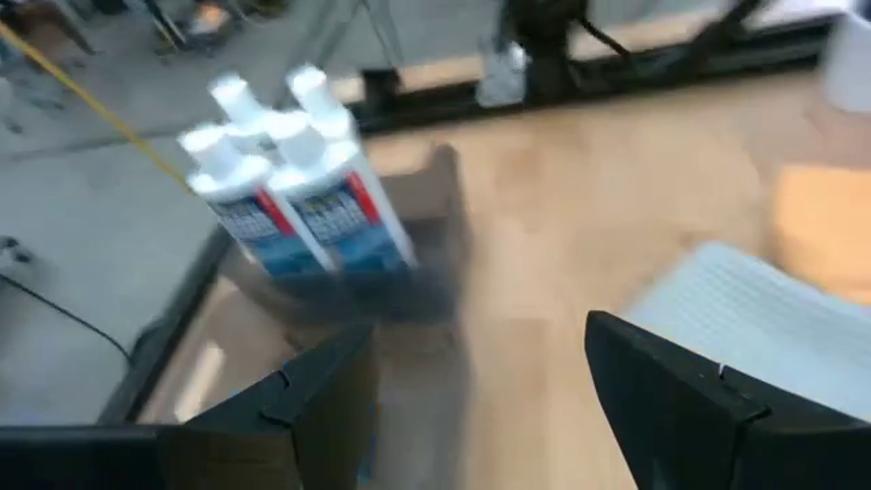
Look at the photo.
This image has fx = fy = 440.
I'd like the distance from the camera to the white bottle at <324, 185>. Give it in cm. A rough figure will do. 28 cm.
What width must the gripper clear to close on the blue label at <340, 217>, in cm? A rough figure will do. 4 cm.
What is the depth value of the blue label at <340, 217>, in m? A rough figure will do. 0.30 m.
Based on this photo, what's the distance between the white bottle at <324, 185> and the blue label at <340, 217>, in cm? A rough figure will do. 3 cm.
